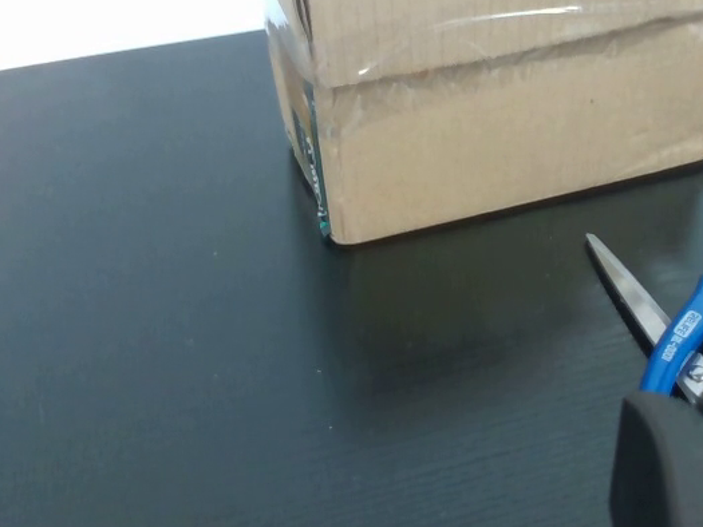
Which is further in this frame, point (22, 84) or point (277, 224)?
point (22, 84)

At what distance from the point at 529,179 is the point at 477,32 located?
0.08 metres

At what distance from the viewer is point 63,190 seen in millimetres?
417

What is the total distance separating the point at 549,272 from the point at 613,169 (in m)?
0.07

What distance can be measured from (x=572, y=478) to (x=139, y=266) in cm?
20.7

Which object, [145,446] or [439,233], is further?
[439,233]

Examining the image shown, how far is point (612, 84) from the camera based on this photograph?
1.131ft

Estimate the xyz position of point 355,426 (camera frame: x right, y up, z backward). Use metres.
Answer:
(0.001, -0.058, -0.285)

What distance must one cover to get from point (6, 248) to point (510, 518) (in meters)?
0.26

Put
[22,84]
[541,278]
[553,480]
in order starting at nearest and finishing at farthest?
1. [553,480]
2. [541,278]
3. [22,84]

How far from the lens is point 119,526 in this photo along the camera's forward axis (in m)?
0.26

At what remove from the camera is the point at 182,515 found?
26.3cm

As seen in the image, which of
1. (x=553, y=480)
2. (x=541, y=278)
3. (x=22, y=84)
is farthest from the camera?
(x=22, y=84)

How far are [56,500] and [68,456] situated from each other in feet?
0.06

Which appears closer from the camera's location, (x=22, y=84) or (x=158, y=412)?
(x=158, y=412)

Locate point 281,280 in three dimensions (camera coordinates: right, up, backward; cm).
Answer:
(-3.0, -0.7, -35.0)

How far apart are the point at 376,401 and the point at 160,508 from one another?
8.2 centimetres

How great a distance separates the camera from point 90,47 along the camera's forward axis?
0.56 metres

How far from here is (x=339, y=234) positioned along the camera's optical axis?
36.0cm

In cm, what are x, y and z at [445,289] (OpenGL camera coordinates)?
(3.9, -1.1, -33.7)

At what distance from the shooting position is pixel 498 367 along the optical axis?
30.2cm

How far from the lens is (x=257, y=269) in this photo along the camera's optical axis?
1.171 feet

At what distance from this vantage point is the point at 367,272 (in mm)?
350
